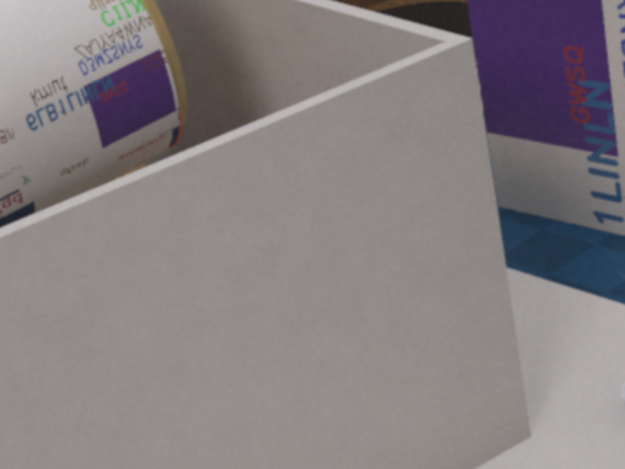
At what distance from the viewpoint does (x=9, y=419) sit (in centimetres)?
32.0

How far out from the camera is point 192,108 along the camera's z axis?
514mm

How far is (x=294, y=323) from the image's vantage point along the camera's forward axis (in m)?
0.355

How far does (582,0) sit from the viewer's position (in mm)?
475

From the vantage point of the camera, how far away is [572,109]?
1.637 ft

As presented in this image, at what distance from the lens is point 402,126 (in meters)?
0.356

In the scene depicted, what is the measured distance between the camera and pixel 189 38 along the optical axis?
1.616 ft

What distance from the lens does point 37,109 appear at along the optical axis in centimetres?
38.0

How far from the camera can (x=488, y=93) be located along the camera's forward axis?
525 mm
